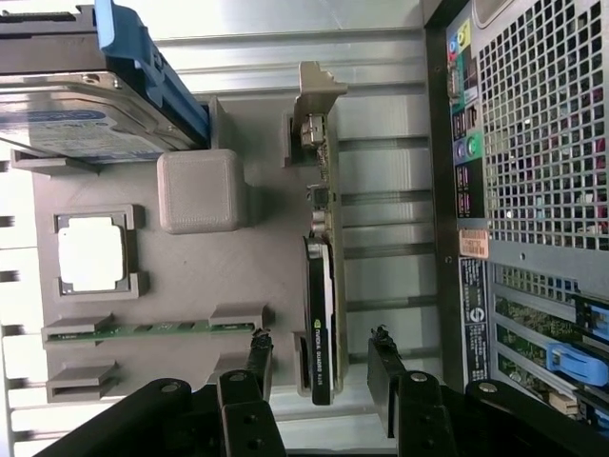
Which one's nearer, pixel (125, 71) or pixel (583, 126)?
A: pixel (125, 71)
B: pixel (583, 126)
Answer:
A
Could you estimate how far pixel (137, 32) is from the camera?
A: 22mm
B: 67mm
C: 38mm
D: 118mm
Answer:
D
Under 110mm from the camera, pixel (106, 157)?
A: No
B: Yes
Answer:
A
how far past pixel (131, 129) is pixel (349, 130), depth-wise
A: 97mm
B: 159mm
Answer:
A
